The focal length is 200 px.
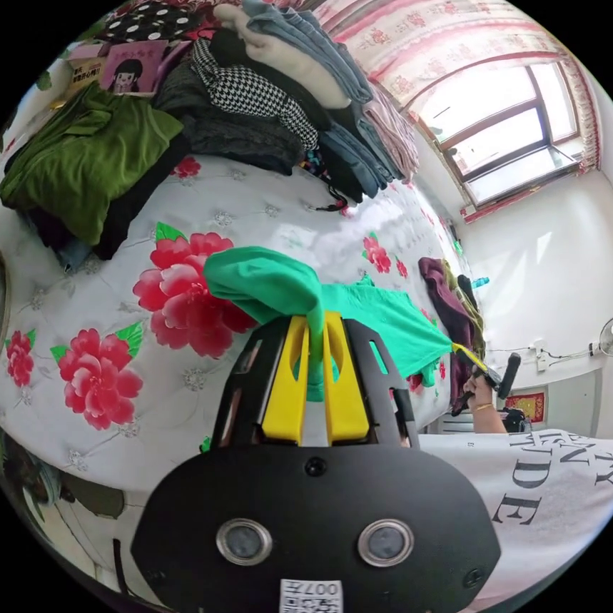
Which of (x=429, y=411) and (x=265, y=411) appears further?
(x=429, y=411)

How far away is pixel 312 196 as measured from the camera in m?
0.54

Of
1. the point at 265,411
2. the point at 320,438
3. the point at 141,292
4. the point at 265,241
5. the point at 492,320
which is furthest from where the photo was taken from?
the point at 492,320

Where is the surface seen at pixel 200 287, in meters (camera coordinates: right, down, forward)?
(-0.170, -0.032, 0.298)

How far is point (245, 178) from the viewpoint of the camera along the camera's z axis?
1.349 feet

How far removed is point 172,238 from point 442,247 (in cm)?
184.4

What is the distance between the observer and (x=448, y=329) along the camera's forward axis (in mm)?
882

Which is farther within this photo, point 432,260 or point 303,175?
point 432,260

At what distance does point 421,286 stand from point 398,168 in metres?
0.52

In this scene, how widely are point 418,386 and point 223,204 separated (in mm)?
765

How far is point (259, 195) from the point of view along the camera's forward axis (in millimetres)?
422

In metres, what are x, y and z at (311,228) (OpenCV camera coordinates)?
(0.011, -0.199, 0.492)

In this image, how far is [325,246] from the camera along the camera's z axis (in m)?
0.50

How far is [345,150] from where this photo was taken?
0.48 metres

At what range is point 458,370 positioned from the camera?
0.80m

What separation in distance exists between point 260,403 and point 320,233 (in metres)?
0.50

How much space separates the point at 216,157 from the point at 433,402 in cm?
105.8

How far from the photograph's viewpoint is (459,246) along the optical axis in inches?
79.20

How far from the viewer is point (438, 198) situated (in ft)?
6.09

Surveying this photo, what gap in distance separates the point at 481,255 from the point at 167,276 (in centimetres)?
297.1

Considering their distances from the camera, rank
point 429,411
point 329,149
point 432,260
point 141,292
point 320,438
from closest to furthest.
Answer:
point 141,292
point 320,438
point 329,149
point 429,411
point 432,260

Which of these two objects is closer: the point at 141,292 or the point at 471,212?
the point at 141,292

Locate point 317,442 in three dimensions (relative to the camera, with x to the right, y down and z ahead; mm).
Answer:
(19, 259, 328)
